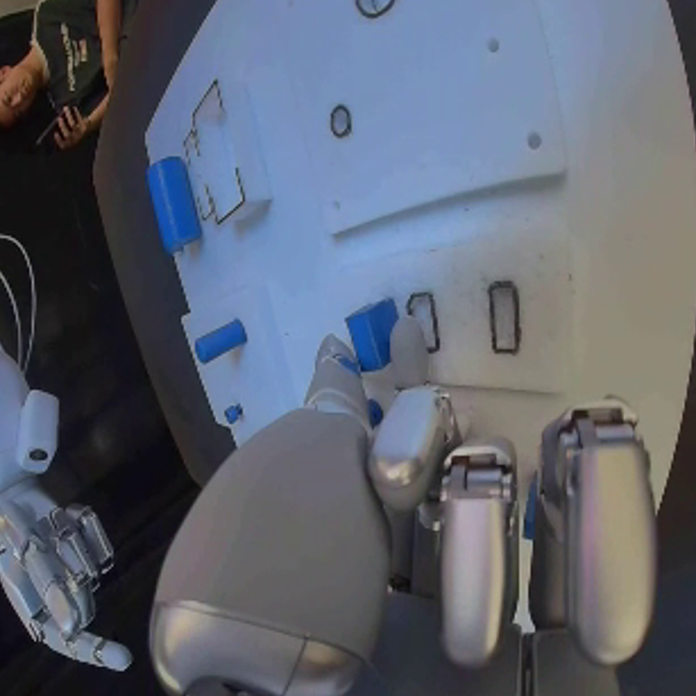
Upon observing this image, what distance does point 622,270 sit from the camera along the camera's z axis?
8.6cm

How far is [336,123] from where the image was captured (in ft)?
0.449

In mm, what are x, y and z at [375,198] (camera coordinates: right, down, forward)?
(12, -55, 135)

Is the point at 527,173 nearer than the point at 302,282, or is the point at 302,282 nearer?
the point at 527,173

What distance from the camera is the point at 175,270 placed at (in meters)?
0.313

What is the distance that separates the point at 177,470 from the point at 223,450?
854 millimetres

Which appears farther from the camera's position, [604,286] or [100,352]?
[100,352]

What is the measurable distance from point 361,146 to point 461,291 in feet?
0.227

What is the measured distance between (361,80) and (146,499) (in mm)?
1246

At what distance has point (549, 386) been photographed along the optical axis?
10.9 centimetres

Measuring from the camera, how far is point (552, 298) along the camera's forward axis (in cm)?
10.1

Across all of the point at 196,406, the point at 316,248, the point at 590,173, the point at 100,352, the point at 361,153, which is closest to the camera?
the point at 590,173

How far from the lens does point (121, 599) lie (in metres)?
0.662

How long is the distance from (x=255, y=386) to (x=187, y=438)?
0.329m

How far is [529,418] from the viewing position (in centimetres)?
12.4

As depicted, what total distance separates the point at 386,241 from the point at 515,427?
0.309 feet

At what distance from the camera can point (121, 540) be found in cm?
86.3

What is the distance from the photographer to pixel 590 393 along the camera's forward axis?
4.03 inches

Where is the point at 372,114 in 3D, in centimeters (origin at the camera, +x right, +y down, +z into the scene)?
(1.0, -8.4, 12.4)

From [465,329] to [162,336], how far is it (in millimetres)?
427

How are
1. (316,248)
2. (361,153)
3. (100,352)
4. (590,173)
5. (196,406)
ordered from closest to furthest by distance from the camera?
(590,173)
(361,153)
(316,248)
(196,406)
(100,352)

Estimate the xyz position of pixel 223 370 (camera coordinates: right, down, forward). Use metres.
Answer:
(-0.114, 0.014, 0.268)

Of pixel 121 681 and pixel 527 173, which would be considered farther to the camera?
pixel 121 681
